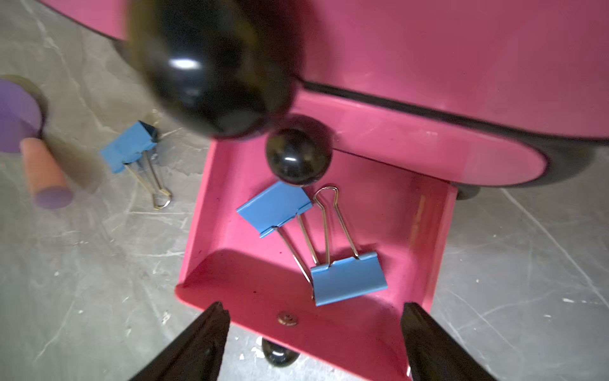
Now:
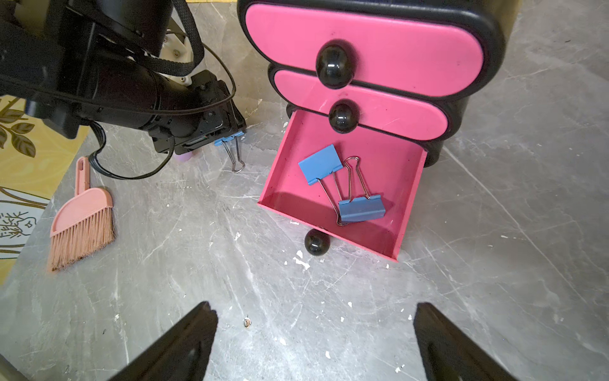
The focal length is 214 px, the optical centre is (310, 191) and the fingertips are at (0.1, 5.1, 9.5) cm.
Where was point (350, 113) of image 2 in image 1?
[309, 148]
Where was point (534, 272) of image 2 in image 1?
out of view
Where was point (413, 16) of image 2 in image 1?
out of view
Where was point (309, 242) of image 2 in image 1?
[267, 349]
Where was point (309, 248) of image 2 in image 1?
[268, 358]
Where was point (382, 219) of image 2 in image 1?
[381, 292]
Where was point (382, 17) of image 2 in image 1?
out of view
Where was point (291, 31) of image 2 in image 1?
out of view
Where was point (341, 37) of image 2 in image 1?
out of view
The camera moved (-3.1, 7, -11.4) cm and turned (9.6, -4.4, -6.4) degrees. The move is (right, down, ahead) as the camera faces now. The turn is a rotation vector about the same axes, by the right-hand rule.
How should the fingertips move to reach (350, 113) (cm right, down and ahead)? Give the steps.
Match in image 1: (309, 148)
Lens distortion: small
With the camera's turn undone = (309, 148) rotated by (-9.6, 4.4, 6.4) degrees = (328, 185)
Parallax in y = 185 − 113 = 72 px
Pixels from centre = 185 − 191 = -6 px
Depth = (focal length × move down − pixels from centre × move ahead) / parallax = (214 × 7 − (-6) × (-11.4)) / 72 = (1498 − 68.4) / 72 = 1429.6 / 72 = 19.9 cm
Right of the camera ≈ 3.7 cm
Down from the camera ≈ -6.8 cm
From the fingertips = (right, down, depth) − fingertips = (3.7, -6.8, 19.9) − (0.1, 5.1, 9.5) = (3.6, -11.9, 10.4) cm
Between the fingers? no
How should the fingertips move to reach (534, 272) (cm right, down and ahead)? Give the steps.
Match in image 1: out of view, so can't triangulate
Estimated depth ≈ 22.1 cm
Right of the camera ≈ 23.2 cm
Down from the camera ≈ 7.8 cm
From the fingertips = (right, down, depth) − fingertips = (23.2, 7.8, 22.1) − (0.1, 5.1, 9.5) = (23.1, 2.7, 12.6) cm
Between the fingers? no
